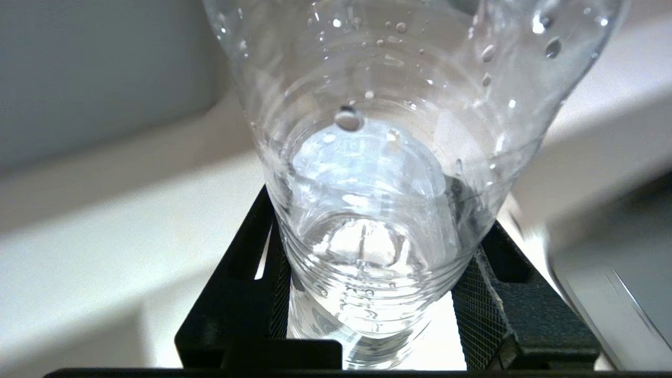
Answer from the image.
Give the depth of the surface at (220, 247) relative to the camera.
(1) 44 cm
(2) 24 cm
2

